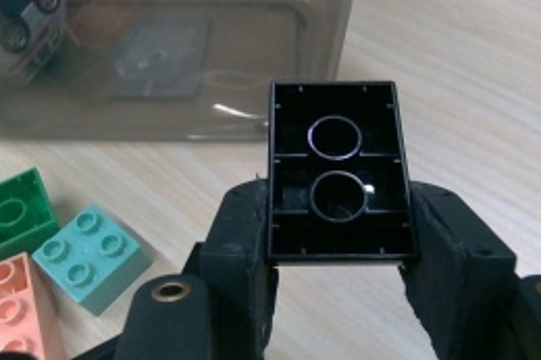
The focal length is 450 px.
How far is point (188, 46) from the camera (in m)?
0.17
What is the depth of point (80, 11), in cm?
15.5
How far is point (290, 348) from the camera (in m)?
0.18
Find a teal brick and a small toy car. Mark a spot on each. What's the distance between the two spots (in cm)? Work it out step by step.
Teal brick: at (92, 259), depth ≈ 18.1 cm
Small toy car: at (3, 23), depth ≈ 15.9 cm
Offset in the image plane ≈ 9.0 cm
Depth offset = 18.1 − 15.9 = 2.2 cm
Total distance = √(offset in the image plane² + depth offset²) = √(9.0² + 2.2²) = 9.3 cm
